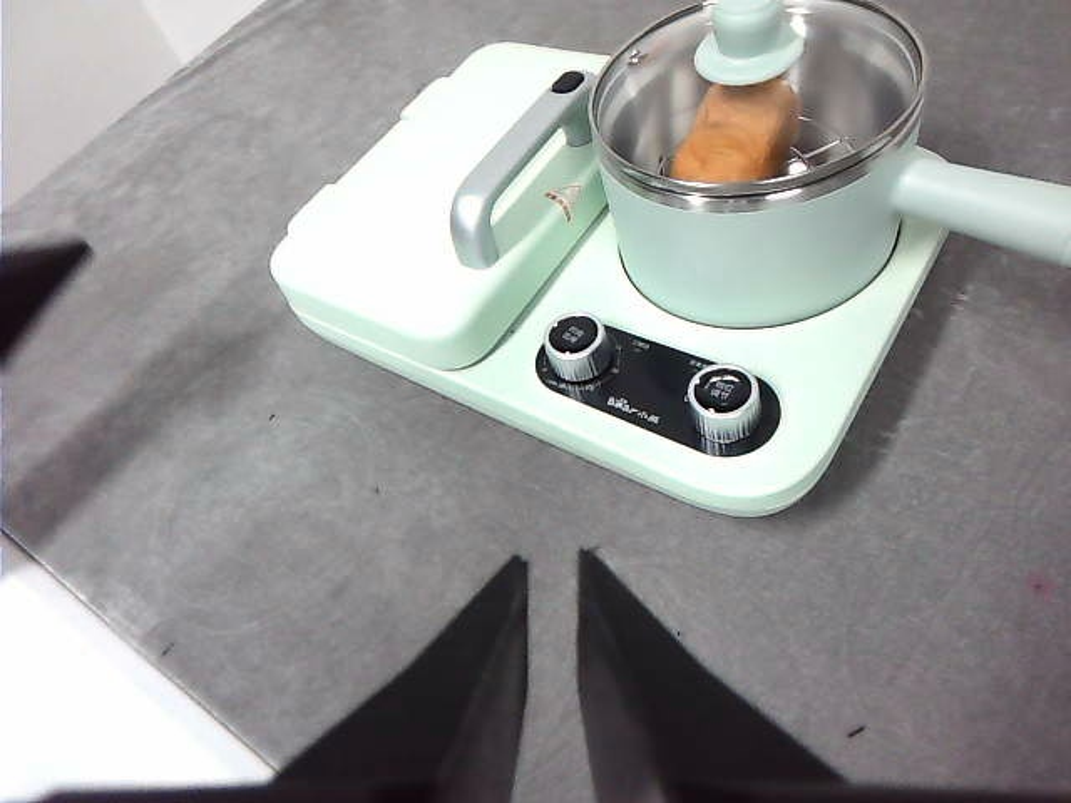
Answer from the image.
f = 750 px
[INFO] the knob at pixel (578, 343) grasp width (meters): 0.03
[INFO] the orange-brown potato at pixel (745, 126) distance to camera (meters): 0.36
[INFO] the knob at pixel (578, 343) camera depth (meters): 0.39
